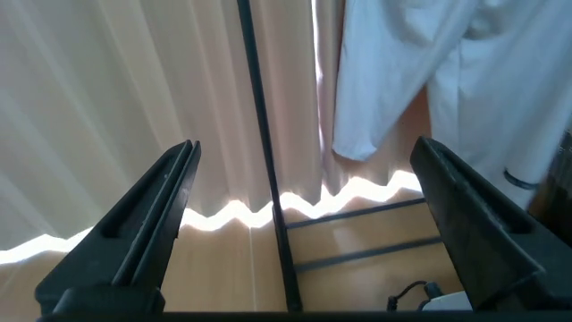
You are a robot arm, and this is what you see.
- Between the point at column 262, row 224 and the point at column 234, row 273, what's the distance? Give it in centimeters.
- approximately 19.8 cm
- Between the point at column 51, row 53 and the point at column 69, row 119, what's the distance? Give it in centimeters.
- approximately 17.7 cm
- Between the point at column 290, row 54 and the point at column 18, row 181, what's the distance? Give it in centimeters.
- approximately 89.4 cm
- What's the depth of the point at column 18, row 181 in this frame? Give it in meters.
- approximately 0.866 m
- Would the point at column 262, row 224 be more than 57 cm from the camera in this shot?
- yes
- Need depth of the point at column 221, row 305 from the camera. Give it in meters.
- approximately 0.816 m
